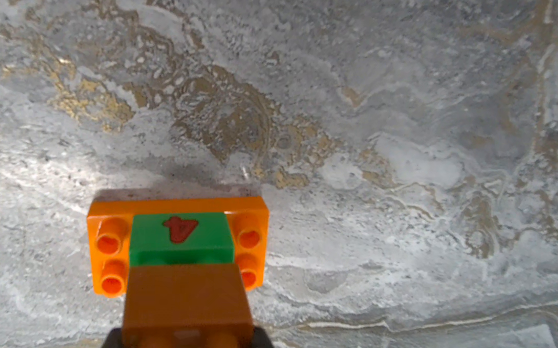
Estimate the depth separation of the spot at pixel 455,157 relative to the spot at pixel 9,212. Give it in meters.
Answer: 0.046 m
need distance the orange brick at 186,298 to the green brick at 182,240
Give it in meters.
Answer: 0.022 m
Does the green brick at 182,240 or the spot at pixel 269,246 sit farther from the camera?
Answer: The spot at pixel 269,246
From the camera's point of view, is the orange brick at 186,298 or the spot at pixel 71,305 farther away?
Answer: The spot at pixel 71,305
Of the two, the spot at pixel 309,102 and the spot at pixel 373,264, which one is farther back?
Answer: The spot at pixel 373,264
